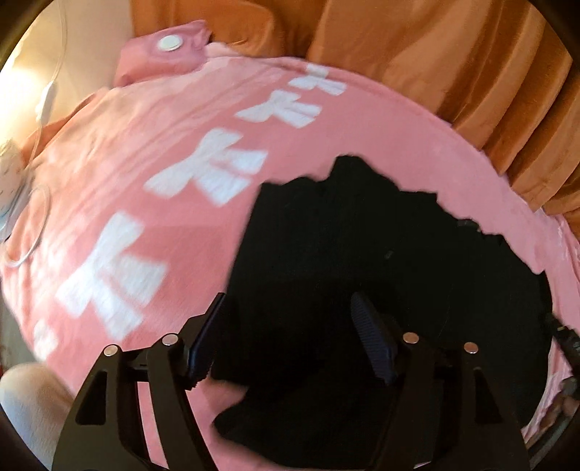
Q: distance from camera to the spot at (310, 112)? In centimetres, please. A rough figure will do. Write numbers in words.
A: Twenty-eight centimetres
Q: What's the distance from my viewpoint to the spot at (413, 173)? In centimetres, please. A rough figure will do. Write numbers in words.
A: Twenty-four centimetres
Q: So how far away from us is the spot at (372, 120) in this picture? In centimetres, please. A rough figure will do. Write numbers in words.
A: Twenty-nine centimetres
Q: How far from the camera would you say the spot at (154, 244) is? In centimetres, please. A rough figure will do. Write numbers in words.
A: Fifteen centimetres
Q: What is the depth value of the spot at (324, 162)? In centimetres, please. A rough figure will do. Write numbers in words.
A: Twenty-two centimetres
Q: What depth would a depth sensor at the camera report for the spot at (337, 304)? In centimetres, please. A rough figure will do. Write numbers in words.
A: Twelve centimetres
